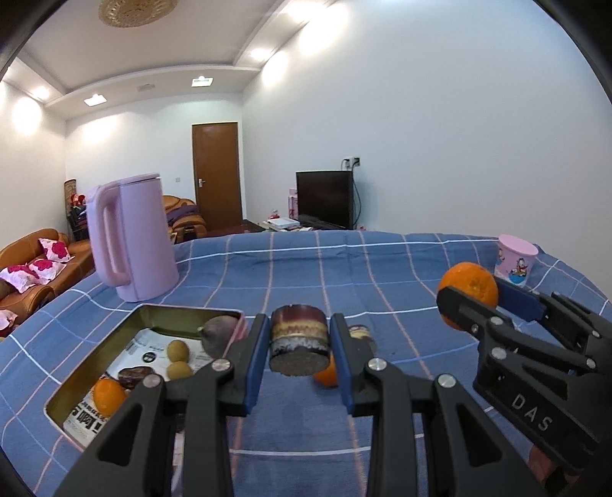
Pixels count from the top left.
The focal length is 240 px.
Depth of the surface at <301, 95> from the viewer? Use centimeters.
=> 202.5 centimeters
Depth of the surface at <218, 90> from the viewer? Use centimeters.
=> 332.2 centimeters
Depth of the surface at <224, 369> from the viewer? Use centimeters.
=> 7.4 centimeters
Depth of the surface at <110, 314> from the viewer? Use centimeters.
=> 28.9 centimeters
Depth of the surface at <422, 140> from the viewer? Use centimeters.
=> 111.4 centimeters
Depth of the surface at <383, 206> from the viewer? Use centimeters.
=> 153.0 centimeters
